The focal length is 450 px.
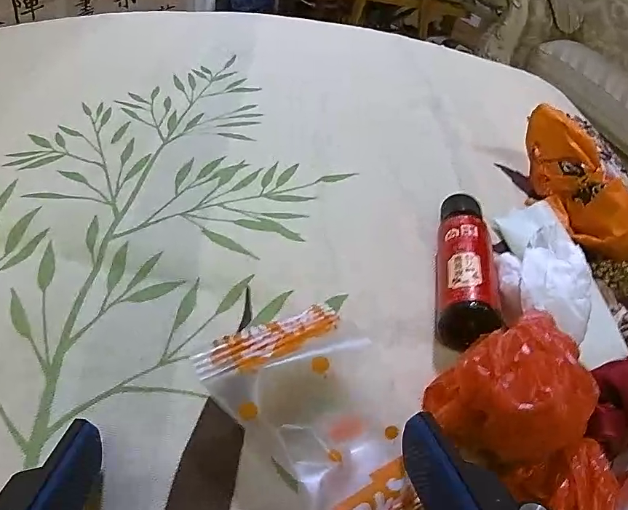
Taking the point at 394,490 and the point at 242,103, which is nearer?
the point at 394,490

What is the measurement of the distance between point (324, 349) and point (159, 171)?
0.114 metres

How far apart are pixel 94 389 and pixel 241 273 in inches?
2.63

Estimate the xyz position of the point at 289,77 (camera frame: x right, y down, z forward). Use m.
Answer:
(-0.013, -0.118, 0.281)

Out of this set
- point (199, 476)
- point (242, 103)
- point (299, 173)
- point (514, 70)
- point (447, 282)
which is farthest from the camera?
point (514, 70)

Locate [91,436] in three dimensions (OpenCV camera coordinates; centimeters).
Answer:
(-5.8, 4.8, 10.0)

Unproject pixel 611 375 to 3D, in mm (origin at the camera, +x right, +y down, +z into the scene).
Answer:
(104, 37, 124)

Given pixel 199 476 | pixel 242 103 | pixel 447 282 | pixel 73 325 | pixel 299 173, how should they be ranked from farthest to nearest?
pixel 242 103, pixel 299 173, pixel 447 282, pixel 73 325, pixel 199 476

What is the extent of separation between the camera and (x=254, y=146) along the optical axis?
21.9cm

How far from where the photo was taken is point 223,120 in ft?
0.761

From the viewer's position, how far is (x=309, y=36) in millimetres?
344

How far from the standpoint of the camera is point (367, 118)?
0.259 meters

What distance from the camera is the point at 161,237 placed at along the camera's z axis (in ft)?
0.549

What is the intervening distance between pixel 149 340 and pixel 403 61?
1.003 feet

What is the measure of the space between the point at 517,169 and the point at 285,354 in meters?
0.199

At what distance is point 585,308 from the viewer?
142mm

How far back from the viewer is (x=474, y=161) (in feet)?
0.819

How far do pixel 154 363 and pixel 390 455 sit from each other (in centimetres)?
7.9

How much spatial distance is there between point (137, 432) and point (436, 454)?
8.4cm

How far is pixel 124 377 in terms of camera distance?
126 millimetres

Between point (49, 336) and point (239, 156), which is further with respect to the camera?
point (239, 156)

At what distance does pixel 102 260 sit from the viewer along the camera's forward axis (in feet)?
0.507
